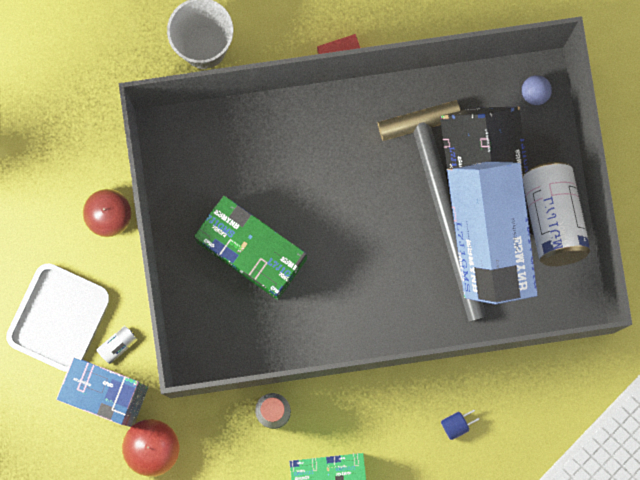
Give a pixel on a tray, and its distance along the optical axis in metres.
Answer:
(58, 317), 2.837 metres

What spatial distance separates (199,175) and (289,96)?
6.40 inches

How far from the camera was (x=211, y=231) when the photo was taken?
2.766 metres

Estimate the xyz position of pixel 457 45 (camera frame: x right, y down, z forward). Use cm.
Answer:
(17.9, -25.3, 275.4)

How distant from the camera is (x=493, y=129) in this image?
2.729 meters

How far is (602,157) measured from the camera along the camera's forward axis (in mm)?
2693

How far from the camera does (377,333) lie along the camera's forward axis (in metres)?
2.835

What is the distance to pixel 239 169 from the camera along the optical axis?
285.9cm

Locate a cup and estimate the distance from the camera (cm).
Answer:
[200, 32], 287.9 cm

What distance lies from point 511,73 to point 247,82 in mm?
365

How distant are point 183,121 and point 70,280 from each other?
0.864 feet

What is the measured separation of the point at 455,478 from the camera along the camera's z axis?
281.7cm

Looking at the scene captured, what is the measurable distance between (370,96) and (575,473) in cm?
57.6

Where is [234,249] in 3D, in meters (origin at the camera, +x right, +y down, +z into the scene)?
(-0.112, 0.012, 2.763)

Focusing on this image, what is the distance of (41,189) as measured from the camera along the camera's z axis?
285.9 cm

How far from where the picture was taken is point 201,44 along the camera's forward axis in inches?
113.28
